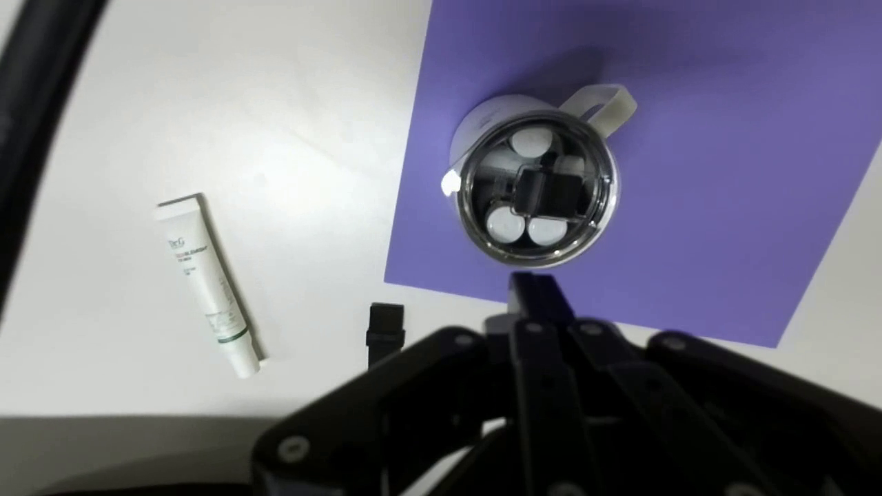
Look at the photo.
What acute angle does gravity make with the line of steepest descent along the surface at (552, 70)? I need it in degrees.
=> 90°.
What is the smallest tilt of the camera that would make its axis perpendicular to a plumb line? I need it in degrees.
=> 68°.
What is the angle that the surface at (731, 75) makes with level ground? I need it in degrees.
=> 0°.
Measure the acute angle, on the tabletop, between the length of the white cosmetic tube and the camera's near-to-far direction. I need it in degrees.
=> 16°.
